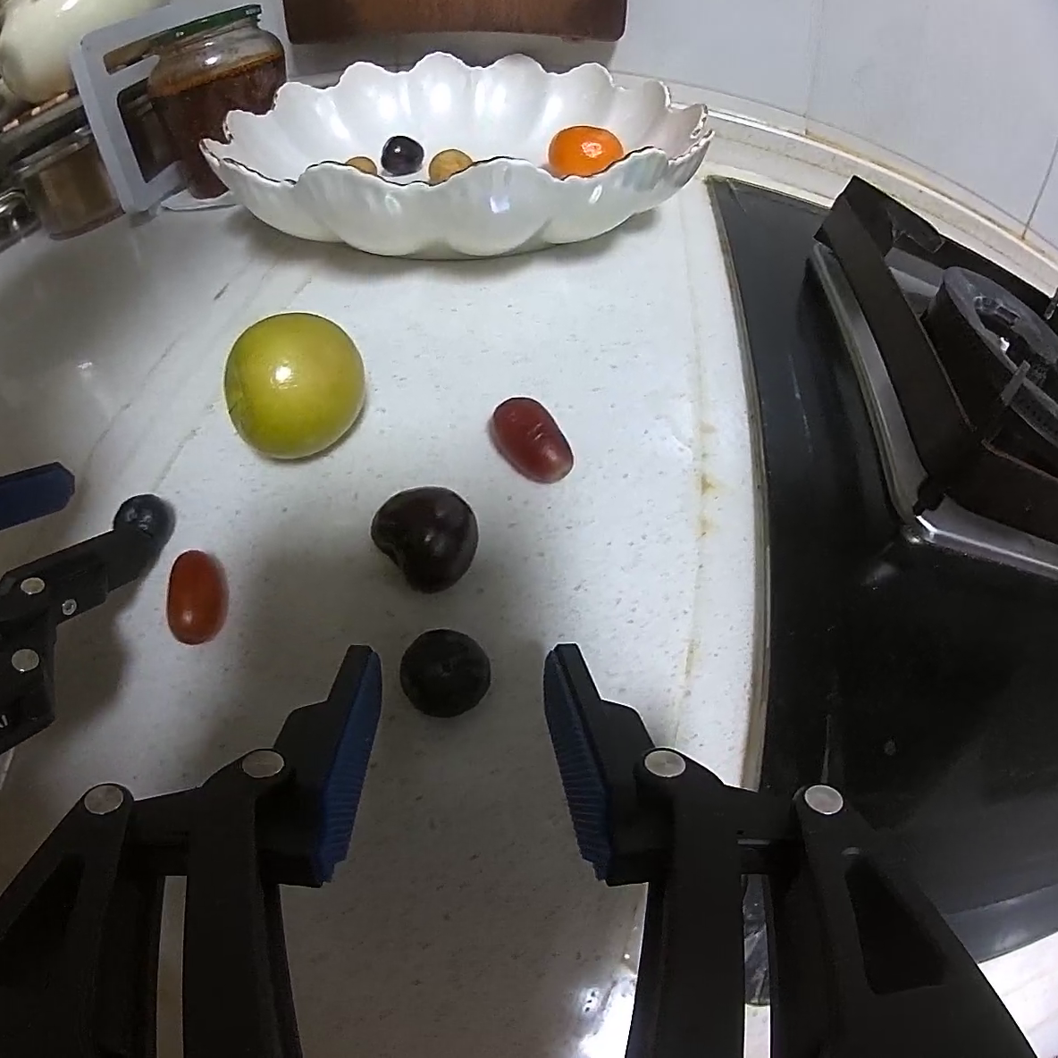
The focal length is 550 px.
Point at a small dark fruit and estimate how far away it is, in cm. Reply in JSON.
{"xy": [444, 672], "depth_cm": 12.9}
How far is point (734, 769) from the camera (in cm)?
12.0
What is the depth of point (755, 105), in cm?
29.8
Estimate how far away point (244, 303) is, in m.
0.246
